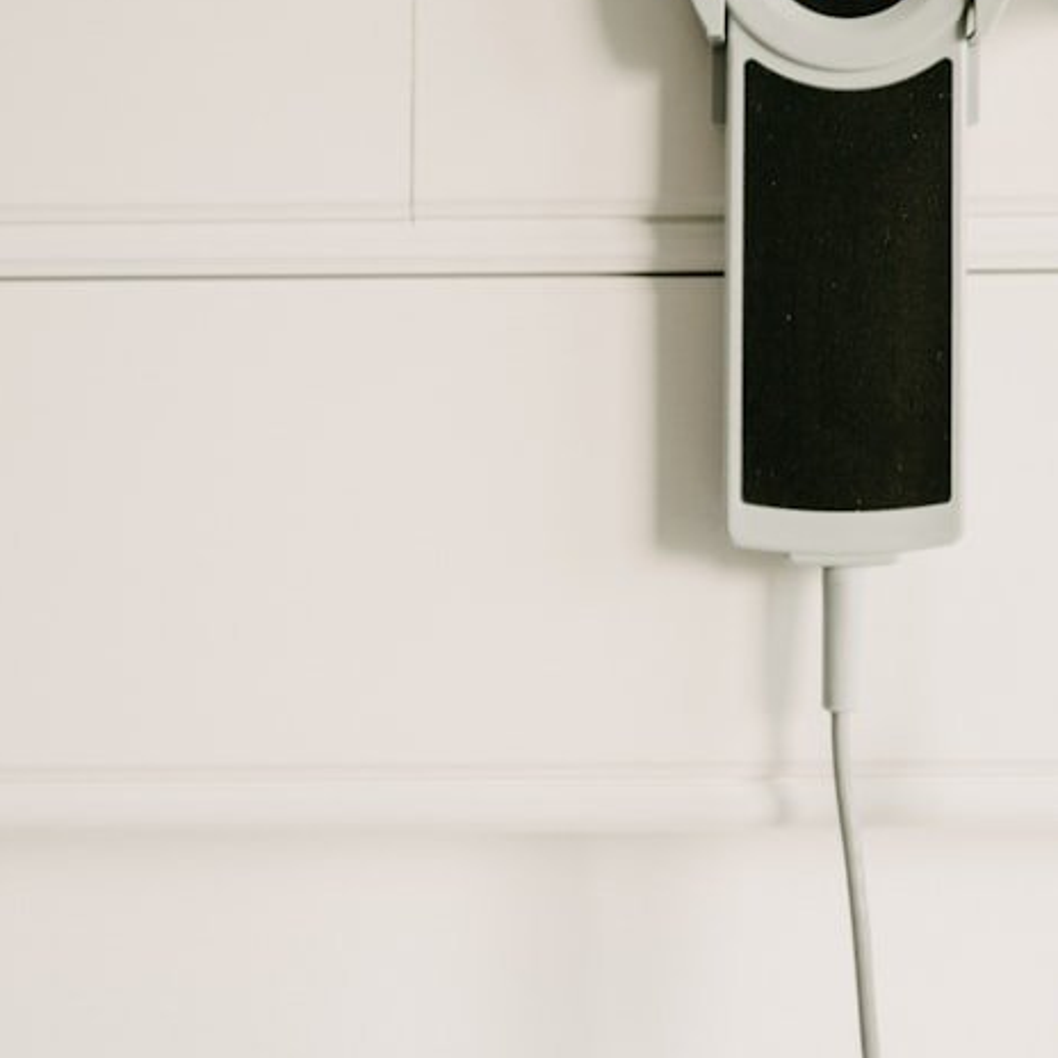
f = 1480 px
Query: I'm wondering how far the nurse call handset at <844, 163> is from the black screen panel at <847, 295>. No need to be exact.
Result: The direct distance between the black screen panel at <847, 295> and the nurse call handset at <844, 163> works out to 31 millimetres.
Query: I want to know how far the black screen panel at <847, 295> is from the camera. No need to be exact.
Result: Looking through the camera, the black screen panel at <847, 295> is about 342 millimetres away.
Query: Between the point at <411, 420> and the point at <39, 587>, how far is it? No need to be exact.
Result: As the crow flies, the point at <39, 587> to the point at <411, 420> is 99 millimetres.
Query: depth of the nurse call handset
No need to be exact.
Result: Seen from the camera, the nurse call handset lies at a depth of 344 millimetres.
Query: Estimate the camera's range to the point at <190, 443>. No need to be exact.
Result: The point at <190, 443> sits 360 millimetres from the camera.
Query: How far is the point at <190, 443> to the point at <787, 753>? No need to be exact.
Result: Measured point to point, the point at <190, 443> and the point at <787, 753> are 163 millimetres apart.
